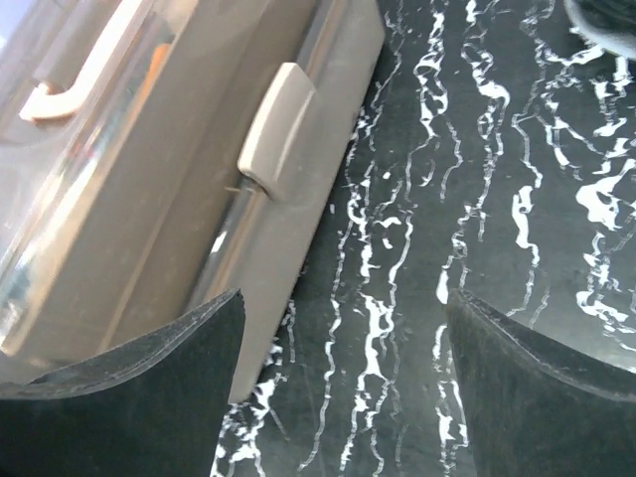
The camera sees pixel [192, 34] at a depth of 0.264 meters.
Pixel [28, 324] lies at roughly 0.221 meters from the camera.
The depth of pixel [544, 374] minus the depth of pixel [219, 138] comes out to -0.209 meters.
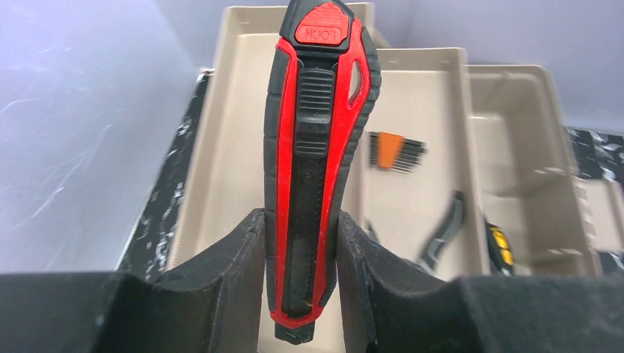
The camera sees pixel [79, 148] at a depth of 0.443 meters.
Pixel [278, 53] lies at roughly 0.106 meters from the camera.
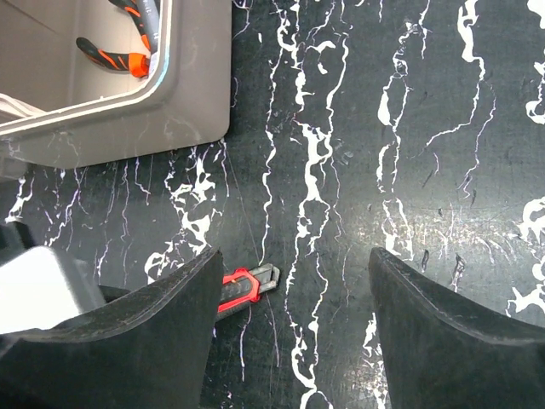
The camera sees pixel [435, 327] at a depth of 0.075 meters.
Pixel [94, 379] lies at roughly 0.059 meters from the camera.
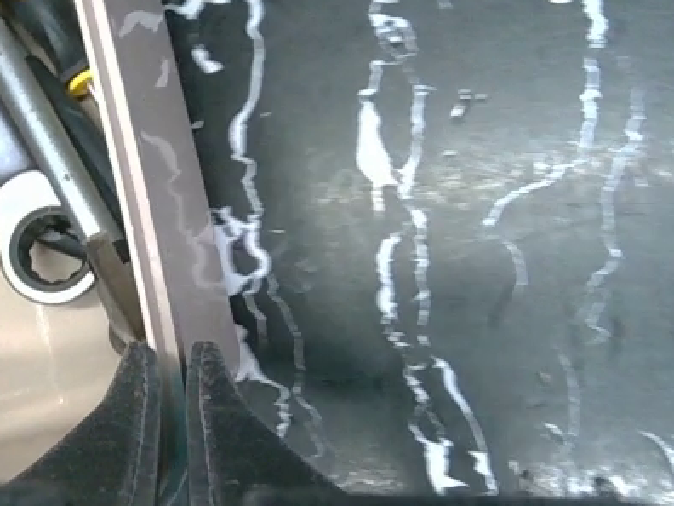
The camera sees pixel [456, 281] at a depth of 0.238 meters.
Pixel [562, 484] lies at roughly 0.234 meters from the camera.
